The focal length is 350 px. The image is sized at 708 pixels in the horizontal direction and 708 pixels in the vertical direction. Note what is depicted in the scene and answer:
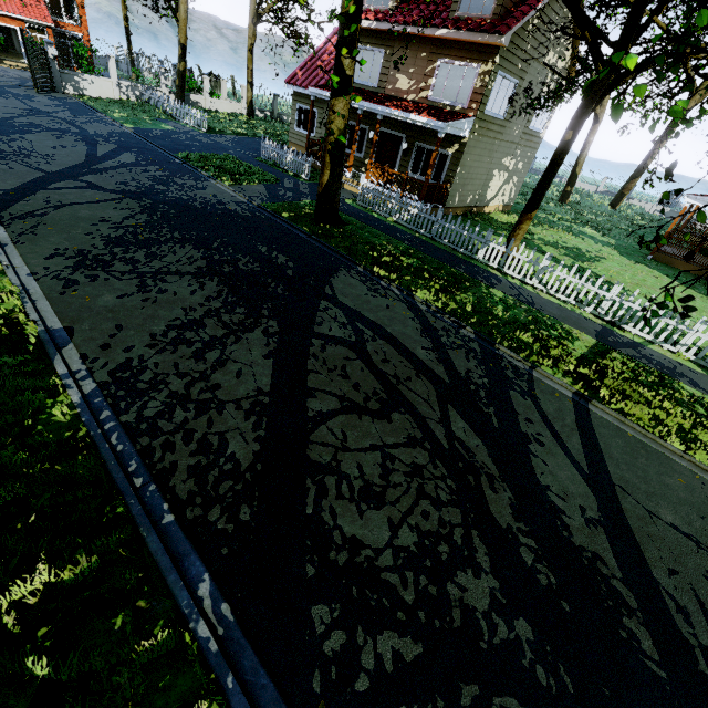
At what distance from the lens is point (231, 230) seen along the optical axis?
10008 mm

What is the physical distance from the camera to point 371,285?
29.6 feet

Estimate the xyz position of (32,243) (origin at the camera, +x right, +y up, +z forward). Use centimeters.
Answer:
(-652, 223, 718)

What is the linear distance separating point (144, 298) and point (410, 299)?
583 centimetres

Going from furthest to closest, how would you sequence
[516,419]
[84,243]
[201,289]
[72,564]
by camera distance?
1. [84,243]
2. [201,289]
3. [516,419]
4. [72,564]

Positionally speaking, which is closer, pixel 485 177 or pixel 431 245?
pixel 431 245

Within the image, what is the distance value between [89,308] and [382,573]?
19.8ft

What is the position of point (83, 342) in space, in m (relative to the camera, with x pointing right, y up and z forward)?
(-4.02, 0.17, 5.27)

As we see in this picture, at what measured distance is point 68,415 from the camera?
13.9 ft

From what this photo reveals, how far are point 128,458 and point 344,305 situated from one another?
5046 mm

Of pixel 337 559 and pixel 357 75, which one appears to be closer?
pixel 337 559

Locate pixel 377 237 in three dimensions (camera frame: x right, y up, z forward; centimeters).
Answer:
(81, 398, 1209)

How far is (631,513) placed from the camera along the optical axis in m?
4.82

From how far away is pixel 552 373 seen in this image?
7441 millimetres

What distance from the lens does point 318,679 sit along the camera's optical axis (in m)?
2.81

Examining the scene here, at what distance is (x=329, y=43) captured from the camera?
69.1 feet

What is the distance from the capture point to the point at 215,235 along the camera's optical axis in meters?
9.48

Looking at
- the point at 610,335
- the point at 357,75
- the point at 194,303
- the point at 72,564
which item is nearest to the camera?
the point at 72,564

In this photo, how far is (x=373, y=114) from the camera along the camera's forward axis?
681 inches

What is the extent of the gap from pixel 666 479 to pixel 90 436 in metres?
8.12

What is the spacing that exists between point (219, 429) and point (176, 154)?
16.5 m

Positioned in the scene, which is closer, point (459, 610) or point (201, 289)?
point (459, 610)

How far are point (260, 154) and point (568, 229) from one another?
58.9 ft
